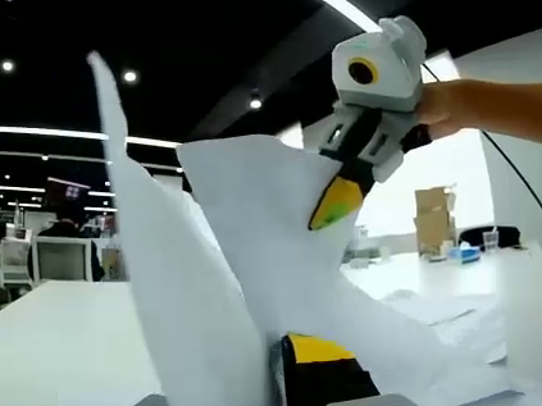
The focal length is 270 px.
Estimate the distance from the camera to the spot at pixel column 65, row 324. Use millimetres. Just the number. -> 304
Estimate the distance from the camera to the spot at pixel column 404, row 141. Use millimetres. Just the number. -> 214
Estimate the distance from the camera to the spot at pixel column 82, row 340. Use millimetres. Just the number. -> 260
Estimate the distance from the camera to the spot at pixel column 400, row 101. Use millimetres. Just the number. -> 197
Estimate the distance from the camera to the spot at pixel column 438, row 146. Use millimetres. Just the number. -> 2219
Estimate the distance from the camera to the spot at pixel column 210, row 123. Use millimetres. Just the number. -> 4188
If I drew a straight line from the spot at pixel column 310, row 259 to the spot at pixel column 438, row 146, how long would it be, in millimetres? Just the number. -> 2638
